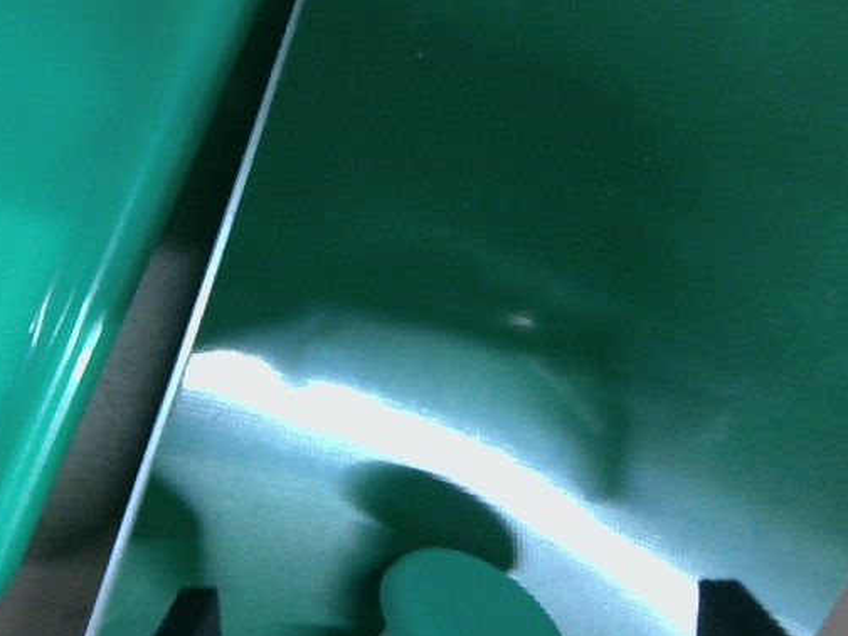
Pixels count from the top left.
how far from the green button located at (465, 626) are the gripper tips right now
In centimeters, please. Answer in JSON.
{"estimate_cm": 1.6}
